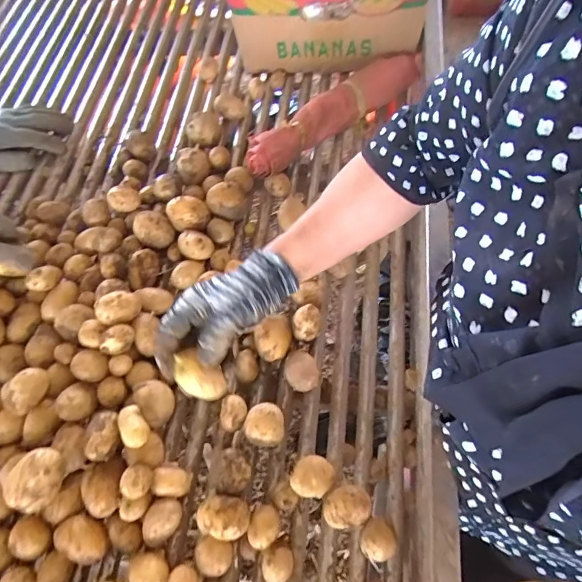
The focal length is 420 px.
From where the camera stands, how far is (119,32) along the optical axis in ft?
2.59

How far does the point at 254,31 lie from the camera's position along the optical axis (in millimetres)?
629

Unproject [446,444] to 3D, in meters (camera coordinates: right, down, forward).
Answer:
(0.144, 0.142, 0.385)

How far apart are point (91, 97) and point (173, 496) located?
66.9 cm

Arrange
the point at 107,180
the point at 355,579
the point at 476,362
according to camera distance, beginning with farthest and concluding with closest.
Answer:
the point at 107,180 > the point at 355,579 > the point at 476,362

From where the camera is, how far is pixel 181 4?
84.5cm

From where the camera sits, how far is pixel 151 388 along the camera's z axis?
1.475ft

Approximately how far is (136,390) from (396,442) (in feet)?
0.94

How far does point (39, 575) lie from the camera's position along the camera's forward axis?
39.8 centimetres

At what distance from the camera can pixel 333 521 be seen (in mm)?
400

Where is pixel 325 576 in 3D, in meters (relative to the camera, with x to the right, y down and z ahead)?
(0.033, 0.275, 0.401)

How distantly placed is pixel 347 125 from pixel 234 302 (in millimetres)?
389

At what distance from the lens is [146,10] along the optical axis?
824 millimetres

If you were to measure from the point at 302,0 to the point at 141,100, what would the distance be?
0.31 metres

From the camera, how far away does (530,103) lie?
204 millimetres

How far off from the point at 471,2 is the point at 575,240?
2.13m

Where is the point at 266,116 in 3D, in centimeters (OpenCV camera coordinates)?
(-4.0, -28.1, 66.9)

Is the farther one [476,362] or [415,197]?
[415,197]

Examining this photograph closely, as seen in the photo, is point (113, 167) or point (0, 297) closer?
point (0, 297)

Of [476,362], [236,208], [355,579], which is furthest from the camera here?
[236,208]

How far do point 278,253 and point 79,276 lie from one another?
29.8 cm

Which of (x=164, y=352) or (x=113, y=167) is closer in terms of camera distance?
(x=164, y=352)

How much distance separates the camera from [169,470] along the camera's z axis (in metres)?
0.43
